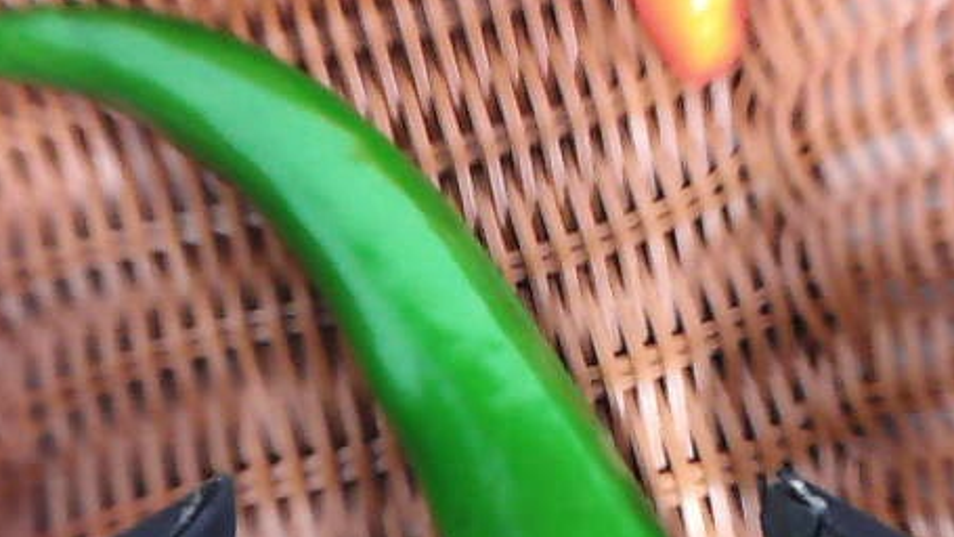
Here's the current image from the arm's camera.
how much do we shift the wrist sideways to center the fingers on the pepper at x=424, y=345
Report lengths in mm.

Roughly 11 millimetres left.

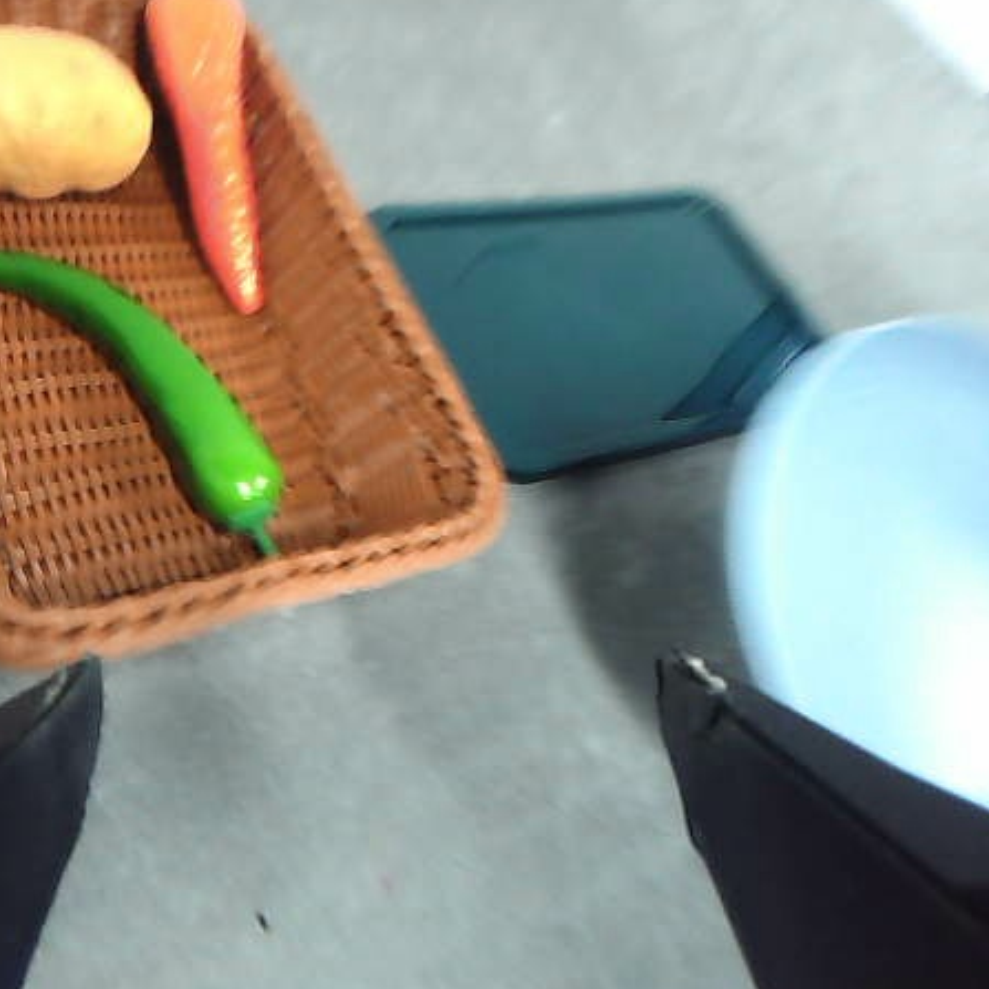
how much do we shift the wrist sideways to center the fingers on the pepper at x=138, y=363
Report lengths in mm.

Roughly 89 millimetres left.

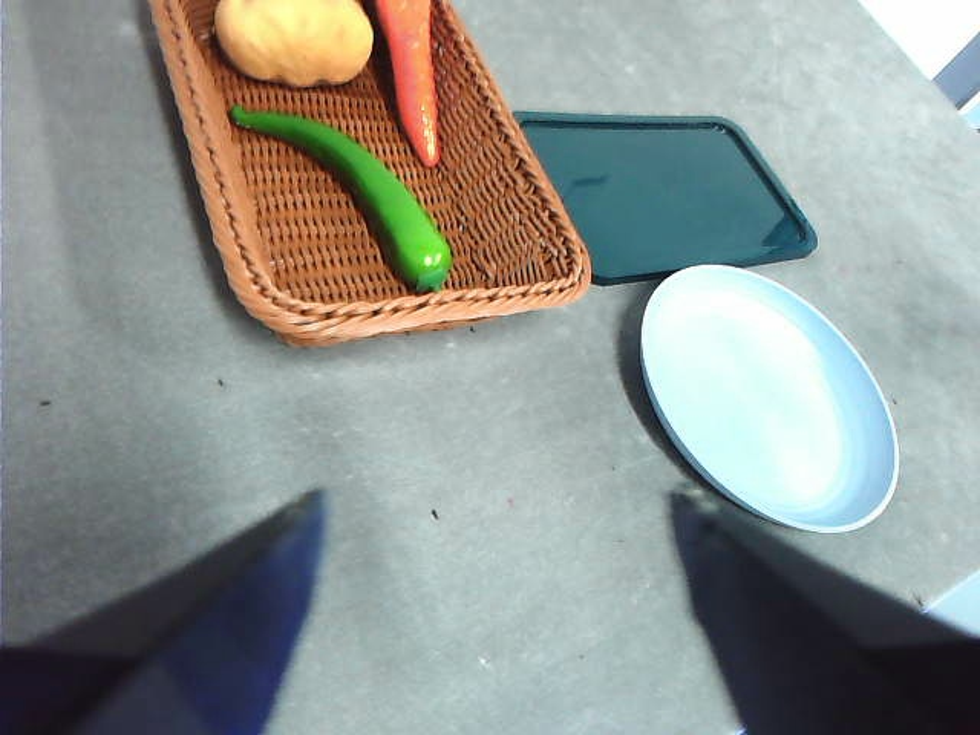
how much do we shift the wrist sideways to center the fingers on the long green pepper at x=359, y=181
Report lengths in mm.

Roughly 81 millimetres left.

